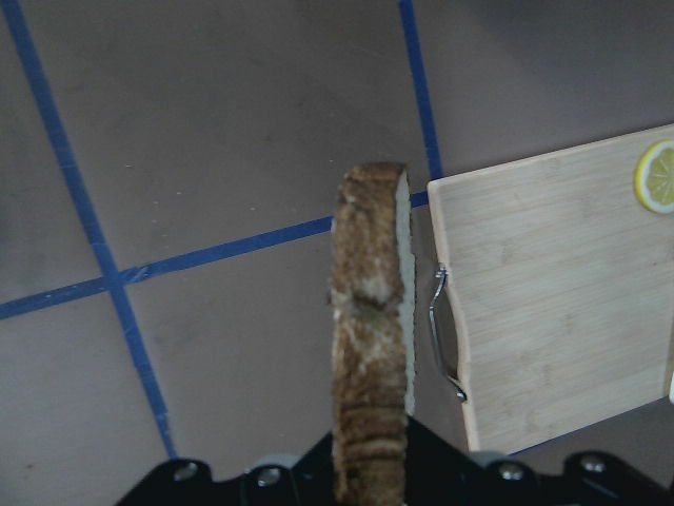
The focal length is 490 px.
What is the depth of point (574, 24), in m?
0.360
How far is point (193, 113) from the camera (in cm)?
31.0
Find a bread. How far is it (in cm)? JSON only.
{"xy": [373, 274], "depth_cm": 10.9}
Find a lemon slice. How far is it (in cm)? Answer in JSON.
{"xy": [654, 178], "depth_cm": 38.2}
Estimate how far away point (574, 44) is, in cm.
36.3
